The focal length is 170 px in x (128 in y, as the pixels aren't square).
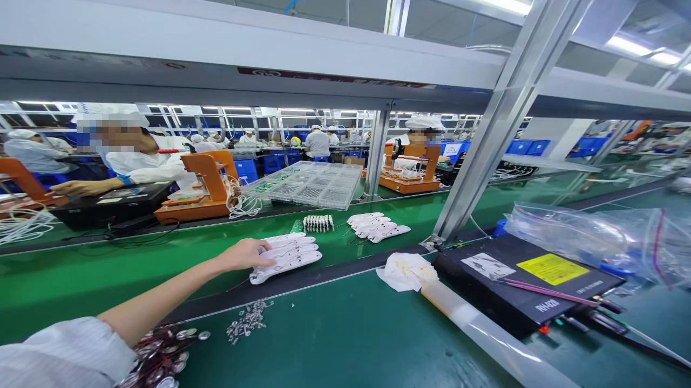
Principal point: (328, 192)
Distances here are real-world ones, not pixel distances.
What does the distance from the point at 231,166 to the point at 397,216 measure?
100.8 centimetres

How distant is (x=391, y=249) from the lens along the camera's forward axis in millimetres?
432

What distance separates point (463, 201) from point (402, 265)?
0.720 ft

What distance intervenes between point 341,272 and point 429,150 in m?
0.749

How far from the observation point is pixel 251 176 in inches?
108.20

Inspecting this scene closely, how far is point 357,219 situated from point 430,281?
0.283 meters

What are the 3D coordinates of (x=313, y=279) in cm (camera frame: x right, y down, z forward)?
(-3.0, 23.4, 33.7)

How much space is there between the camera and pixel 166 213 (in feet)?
1.760

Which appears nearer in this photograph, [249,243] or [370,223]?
[249,243]

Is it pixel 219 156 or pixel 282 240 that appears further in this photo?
pixel 219 156

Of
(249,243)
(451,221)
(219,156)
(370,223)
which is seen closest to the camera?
(249,243)

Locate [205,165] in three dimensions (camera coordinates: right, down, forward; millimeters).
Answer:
(-402, -115, 543)

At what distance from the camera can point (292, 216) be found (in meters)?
0.778

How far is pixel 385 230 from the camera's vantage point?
1.624ft

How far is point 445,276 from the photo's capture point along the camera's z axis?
33.6 cm

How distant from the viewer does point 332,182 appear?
68.3 centimetres

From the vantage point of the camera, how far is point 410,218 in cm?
101.3

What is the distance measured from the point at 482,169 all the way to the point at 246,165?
10.118 ft

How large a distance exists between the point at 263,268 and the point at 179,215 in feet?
1.401

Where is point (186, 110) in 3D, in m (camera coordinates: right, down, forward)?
(-2.387, -1.835, 2.795)

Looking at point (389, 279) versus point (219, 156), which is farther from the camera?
point (219, 156)

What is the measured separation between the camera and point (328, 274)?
1.137 ft

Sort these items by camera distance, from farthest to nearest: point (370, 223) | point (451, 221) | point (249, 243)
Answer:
1. point (370, 223)
2. point (451, 221)
3. point (249, 243)
